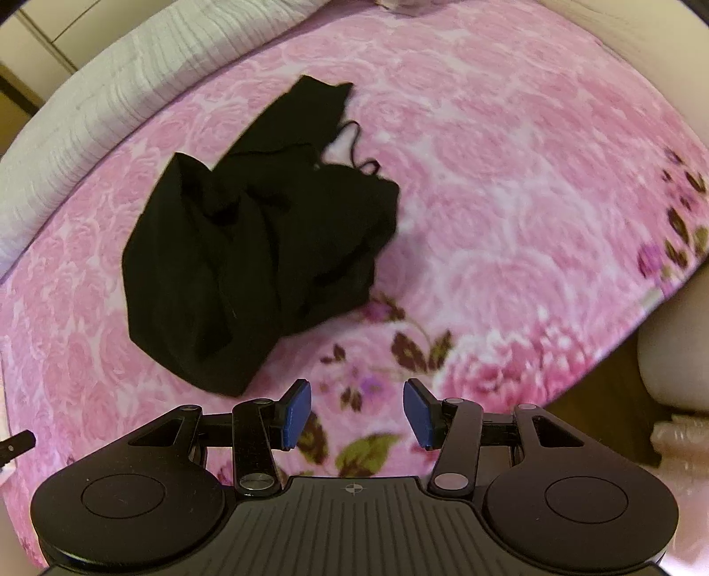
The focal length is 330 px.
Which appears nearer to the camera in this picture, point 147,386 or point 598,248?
point 598,248

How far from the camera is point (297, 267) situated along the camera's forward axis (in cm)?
30.9

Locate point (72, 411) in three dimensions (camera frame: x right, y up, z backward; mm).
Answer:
(-511, -188, -429)

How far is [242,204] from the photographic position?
38.3 centimetres

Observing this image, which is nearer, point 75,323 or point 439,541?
point 439,541

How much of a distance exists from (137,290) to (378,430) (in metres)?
0.389

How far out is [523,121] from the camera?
40.8 centimetres

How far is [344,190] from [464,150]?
226mm

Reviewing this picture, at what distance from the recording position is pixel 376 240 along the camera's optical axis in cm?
29.8

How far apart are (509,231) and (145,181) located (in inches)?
24.60

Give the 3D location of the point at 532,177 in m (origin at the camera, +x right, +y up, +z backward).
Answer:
(0.246, 0.180, -0.384)

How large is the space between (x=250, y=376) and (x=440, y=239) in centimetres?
26.9

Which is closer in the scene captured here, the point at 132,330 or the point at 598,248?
the point at 598,248

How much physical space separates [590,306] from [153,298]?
56.1 cm

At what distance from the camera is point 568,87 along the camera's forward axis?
408 mm

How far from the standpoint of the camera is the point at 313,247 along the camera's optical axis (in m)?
0.302

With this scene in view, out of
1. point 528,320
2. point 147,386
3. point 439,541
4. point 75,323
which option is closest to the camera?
point 439,541

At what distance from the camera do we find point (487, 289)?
1.176 feet

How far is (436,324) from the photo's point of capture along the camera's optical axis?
359 mm

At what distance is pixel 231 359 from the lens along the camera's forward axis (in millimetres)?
334

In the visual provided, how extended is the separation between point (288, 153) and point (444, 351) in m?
0.353

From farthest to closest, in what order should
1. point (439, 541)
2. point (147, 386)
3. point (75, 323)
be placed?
point (75, 323) → point (147, 386) → point (439, 541)

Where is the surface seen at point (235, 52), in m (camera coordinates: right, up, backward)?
(-0.246, 0.539, -0.518)
